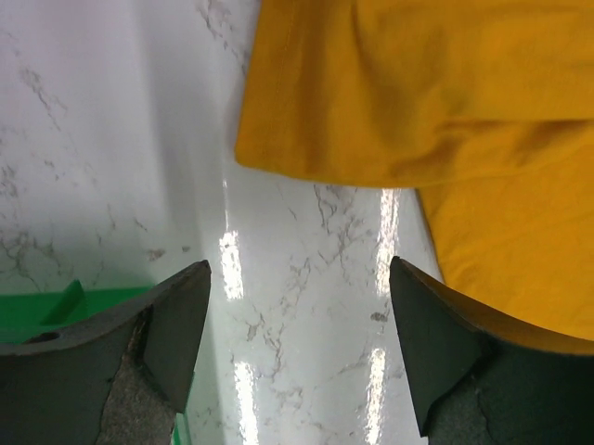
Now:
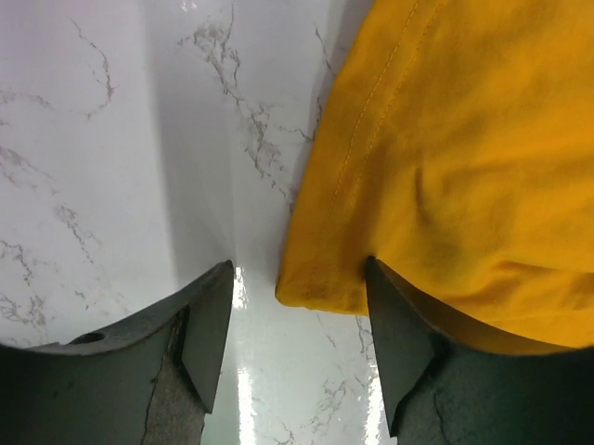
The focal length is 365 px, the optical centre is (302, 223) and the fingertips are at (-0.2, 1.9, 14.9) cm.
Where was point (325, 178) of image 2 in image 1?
[272, 36]
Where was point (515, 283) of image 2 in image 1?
[460, 141]
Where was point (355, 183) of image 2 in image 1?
[300, 36]
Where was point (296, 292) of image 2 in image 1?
[252, 152]
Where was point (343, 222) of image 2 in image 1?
[295, 81]
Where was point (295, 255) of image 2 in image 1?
[250, 115]
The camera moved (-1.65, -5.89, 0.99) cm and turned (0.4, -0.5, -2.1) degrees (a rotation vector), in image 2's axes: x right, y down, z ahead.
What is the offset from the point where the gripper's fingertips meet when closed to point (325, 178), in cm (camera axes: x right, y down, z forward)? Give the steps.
In image 1: (272, 36)
Lens distortion: small
Without the rotation = (272, 36) rotated by (-0.4, 0.5, 2.1) degrees = (282, 38)
Disparity in y = 38 − 178 = -140 px
Pixels from centre = 38 − 223 = -185 px
Depth = (focal length × move down − pixels from centre × move ahead) / disparity = (365 × (-5.89) − (-185) × 0.99) / (-140) = (-2149.85 − (-183.15)) / (-140) = -1966.7 / (-140) = 14.0 cm
Right of the camera = (x − centre x) × depth / focal length = (325 − 302) × 14.0 / 365 = 0.9 cm
Down from the camera = (y − centre y) × depth / focal length = (178 − 223) × 14.0 / 365 = -1.7 cm
From the fingertips = (right, down, depth) − fingertips = (0.9, -1.7, 14.0) − (-0.2, 1.9, 14.9) = (1.1, -3.6, -0.9) cm
Between the fingers? no
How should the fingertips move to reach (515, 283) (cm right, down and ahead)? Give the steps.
In image 1: (460, 141)
Lens distortion: small
Without the rotation = (460, 141) rotated by (-0.4, 0.5, 2.1) degrees = (466, 149)
Disparity in y = 149 − 283 = -134 px
Pixels from centre = 149 − 223 = -74 px
Depth = (focal length × move down − pixels from centre × move ahead) / disparity = (365 × (-5.89) − (-74) × 0.99) / (-134) = (-2149.85 − (-73.26)) / (-134) = -2076.59 / (-134) = 15.5 cm
Right of the camera ≈ 9.2 cm
Down from the camera ≈ 2.6 cm
From the fingertips = (right, down, depth) − fingertips = (9.2, 2.6, 15.5) − (-0.2, 1.9, 14.9) = (9.4, 0.7, 0.6) cm
Between the fingers? no
